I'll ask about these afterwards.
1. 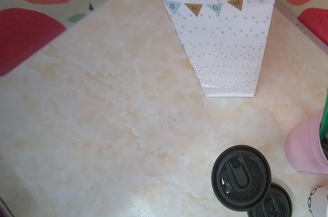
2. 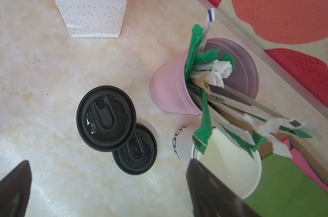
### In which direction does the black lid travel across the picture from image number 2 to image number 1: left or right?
right

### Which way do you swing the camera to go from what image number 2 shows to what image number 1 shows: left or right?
left

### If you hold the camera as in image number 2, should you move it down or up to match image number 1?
up

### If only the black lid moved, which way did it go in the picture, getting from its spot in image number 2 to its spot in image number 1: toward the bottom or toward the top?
toward the bottom

